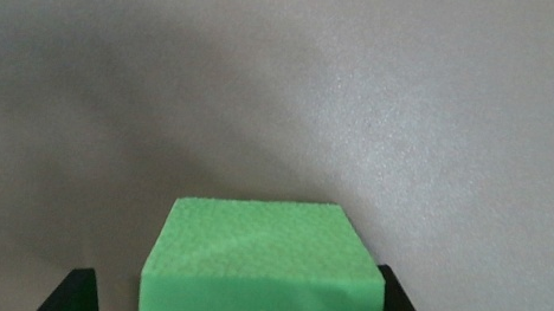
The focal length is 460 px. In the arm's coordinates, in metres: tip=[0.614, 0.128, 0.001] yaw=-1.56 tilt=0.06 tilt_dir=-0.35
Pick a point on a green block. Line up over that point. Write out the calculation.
Green block: pixel (258, 300)
Spot straight below the gripper: (233, 272)
Gap right in the picture ≈ 0.008 m
Gap up in the picture ≈ 0.017 m (measured in the arm's xy plane; from this camera angle, the point appears below the landing spot)
Picture right, in the arm's axes = (cos(yaw), sin(yaw)) = (cos(-1.56), sin(-1.56)) = (0.011, -1.000)
Picture up, in the arm's axes = (-sin(yaw), cos(yaw)) = (1.000, 0.011)
Move = gap right × picture right + gap up × picture up = 0.008 × (0.011, -1.000) + 0.017 × (1.000, 0.011) = (0.017, -0.008) m
New position = tip + move = (0.614, 0.128) + (0.017, -0.008) = (0.631, 0.120) m
Distance to move = √(0.017² + (-0.008)²) = 0.019 m
Lined up already (within 0.02 m)? 0.019 < 0.02, so yes
